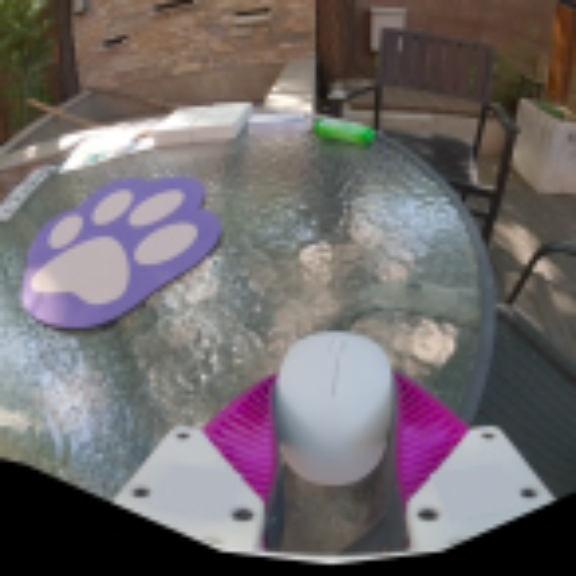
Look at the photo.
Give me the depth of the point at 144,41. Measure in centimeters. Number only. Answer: 249.8
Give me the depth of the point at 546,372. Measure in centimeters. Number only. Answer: 52.8
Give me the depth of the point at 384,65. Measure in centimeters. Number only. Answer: 115.8
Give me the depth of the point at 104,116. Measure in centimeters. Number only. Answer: 303.7
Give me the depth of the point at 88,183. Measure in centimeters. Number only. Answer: 46.4
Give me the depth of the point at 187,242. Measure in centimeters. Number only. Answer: 33.5
